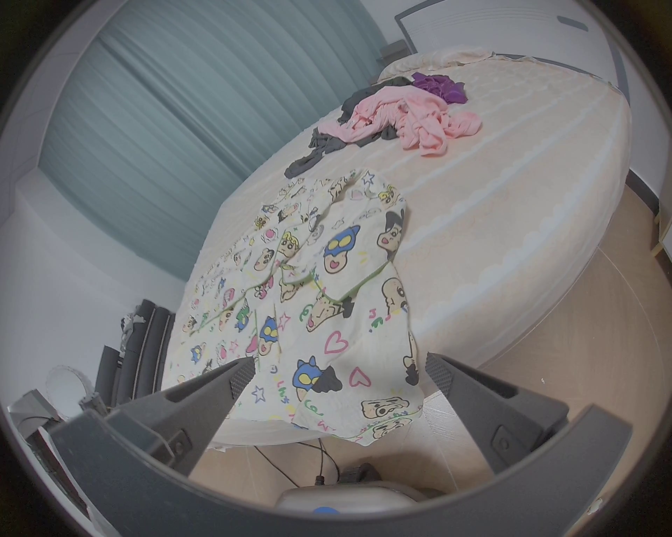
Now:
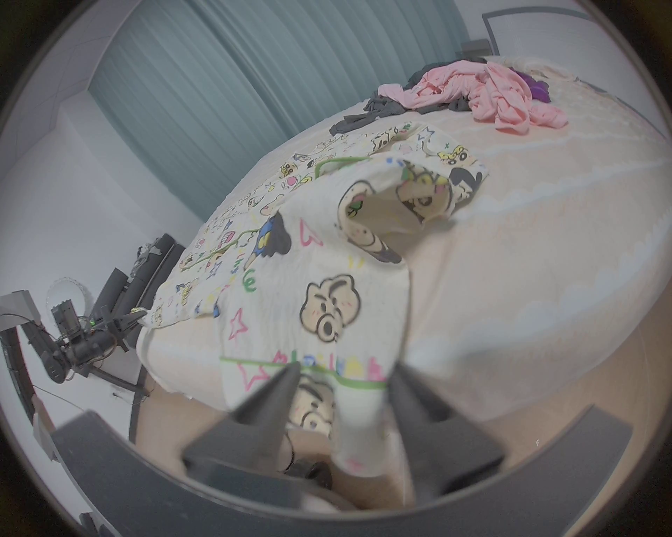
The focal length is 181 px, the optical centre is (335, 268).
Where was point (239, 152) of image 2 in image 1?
[198, 204]
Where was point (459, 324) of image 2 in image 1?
[415, 314]
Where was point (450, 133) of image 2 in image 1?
[385, 172]
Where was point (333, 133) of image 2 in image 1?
[289, 177]
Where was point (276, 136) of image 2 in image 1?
[229, 179]
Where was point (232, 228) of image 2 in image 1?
[230, 286]
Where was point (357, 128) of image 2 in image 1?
[309, 169]
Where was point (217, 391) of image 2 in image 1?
[274, 416]
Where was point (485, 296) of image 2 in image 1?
[426, 294]
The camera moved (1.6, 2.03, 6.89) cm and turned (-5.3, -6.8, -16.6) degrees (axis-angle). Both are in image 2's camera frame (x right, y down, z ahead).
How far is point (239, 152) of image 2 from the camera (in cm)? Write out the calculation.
Same point in image 1: (198, 204)
Lens distortion: too large to triangulate
Depth by eye ≈ 142.7 cm
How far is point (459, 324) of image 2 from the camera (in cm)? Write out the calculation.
Same point in image 1: (415, 314)
Lens distortion: too large to triangulate
Depth by eye ≈ 7.3 cm
